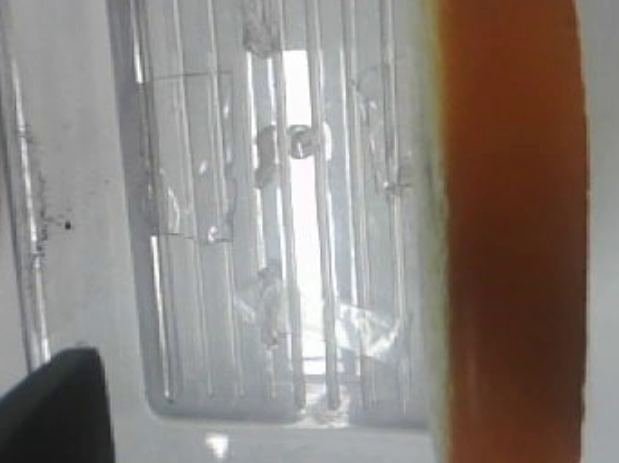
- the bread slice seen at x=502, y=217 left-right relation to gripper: right
